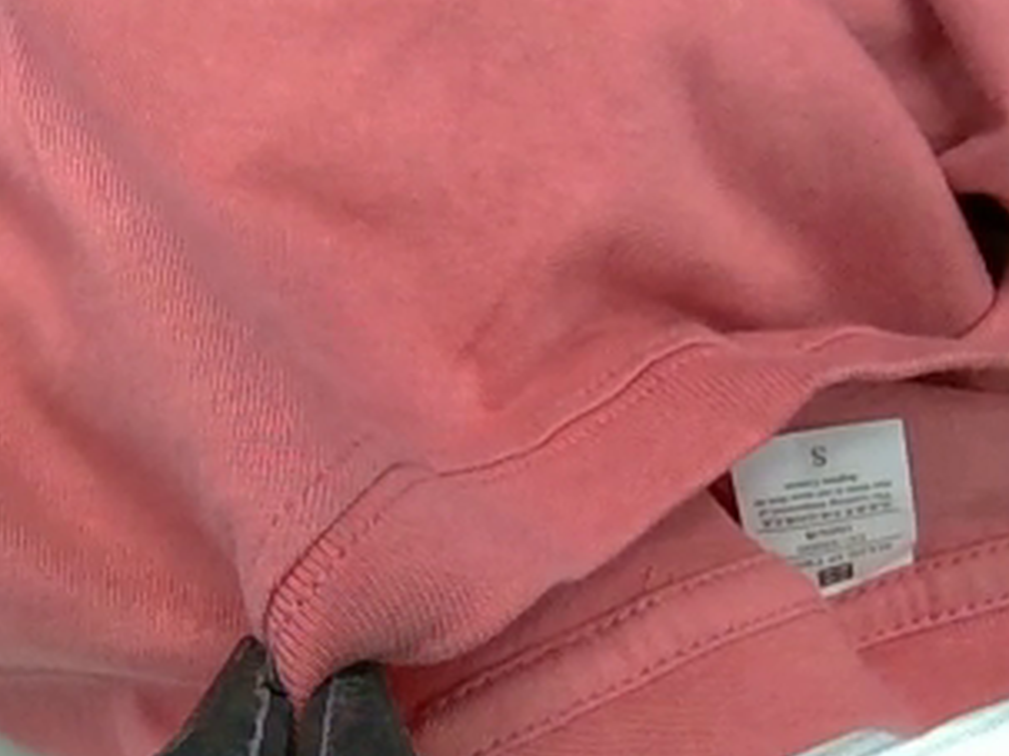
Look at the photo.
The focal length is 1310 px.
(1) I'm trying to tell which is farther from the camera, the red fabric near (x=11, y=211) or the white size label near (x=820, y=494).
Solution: the white size label
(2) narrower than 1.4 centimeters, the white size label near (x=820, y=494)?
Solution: no
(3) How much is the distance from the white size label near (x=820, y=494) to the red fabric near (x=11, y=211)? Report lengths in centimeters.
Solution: 12.2 centimeters
